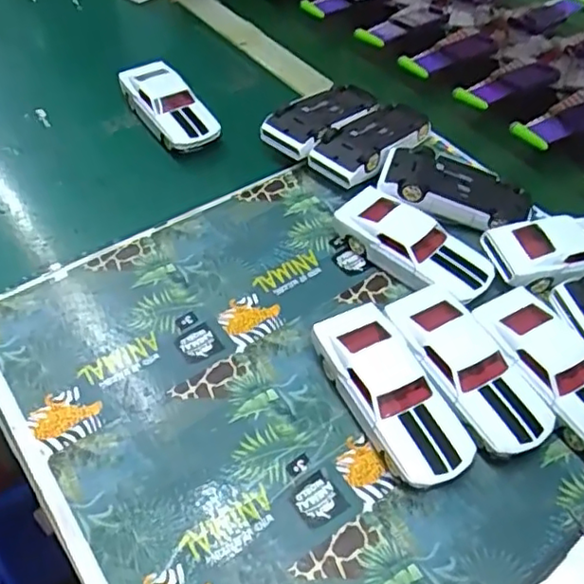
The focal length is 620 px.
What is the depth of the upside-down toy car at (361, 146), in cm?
56.8
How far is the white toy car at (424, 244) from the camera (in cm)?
48.7
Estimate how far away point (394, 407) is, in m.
0.39
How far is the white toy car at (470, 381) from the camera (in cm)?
41.7
